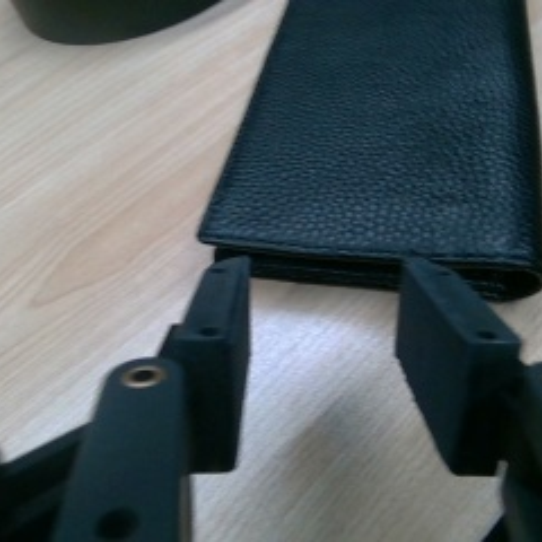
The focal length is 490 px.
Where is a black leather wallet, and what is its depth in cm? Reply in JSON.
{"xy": [382, 172], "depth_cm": 14.9}
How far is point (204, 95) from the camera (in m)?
0.212
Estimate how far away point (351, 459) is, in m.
0.119
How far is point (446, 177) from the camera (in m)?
0.143
